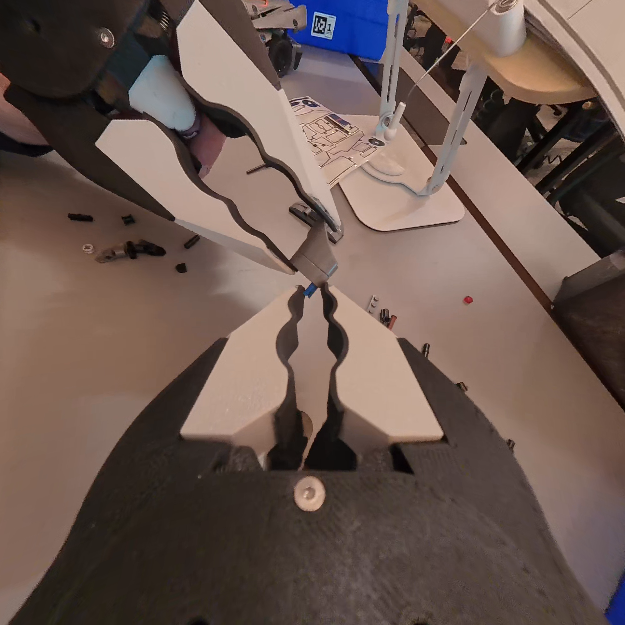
measured depth of the sticker sheet near [338, 142]: 362 millimetres
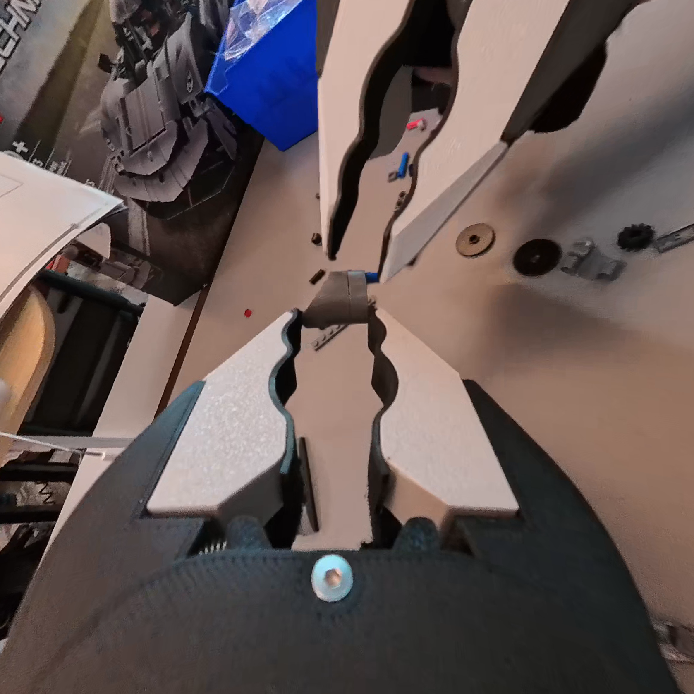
measured depth of the desk near [540, 379]: 180 millimetres
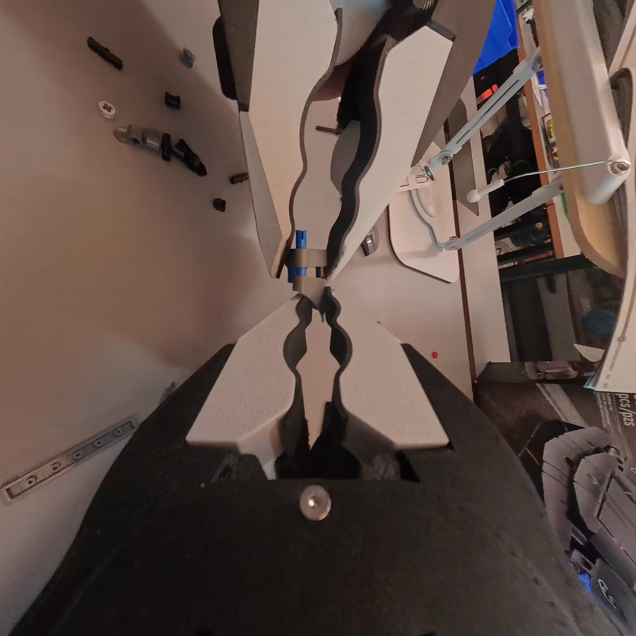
measured depth of the surface at [502, 277]: 1129 millimetres
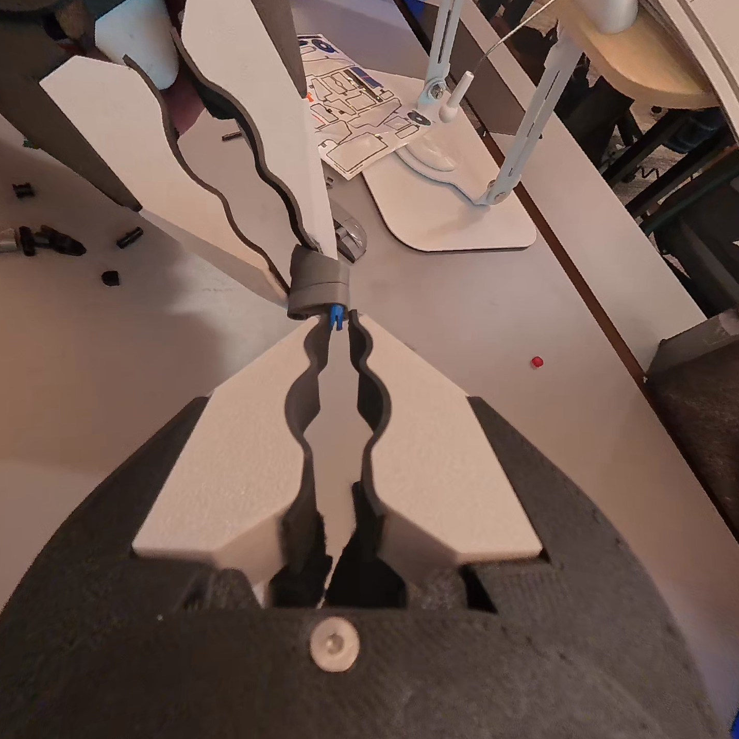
measured depth of the sticker sheet near [364, 103]: 379 millimetres
